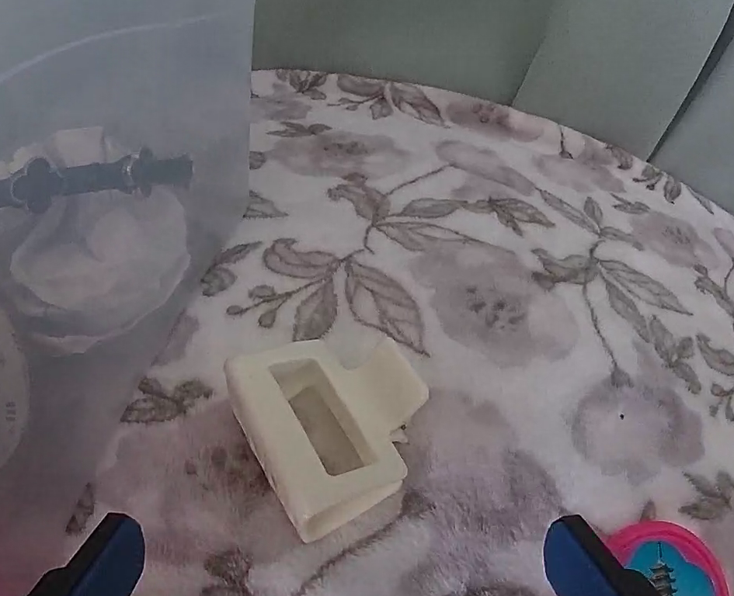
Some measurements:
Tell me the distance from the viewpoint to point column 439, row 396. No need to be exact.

Around 16 cm.

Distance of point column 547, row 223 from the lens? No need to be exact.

Around 24 cm.

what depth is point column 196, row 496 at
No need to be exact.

Around 13 cm.

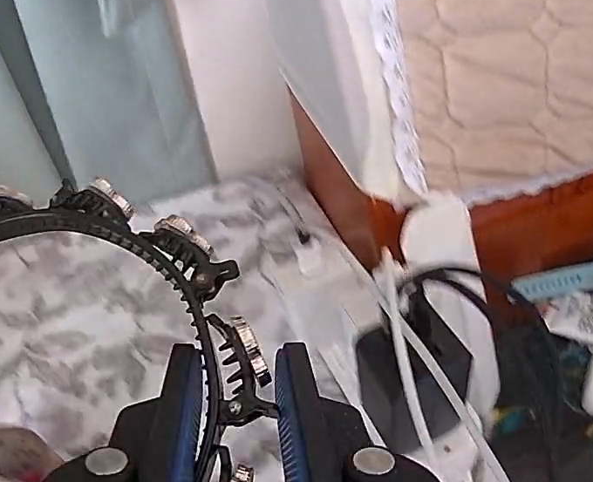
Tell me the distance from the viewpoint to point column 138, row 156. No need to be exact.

Around 48 cm.

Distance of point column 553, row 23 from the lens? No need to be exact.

Around 26 cm.

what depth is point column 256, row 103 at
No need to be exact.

Around 50 cm.

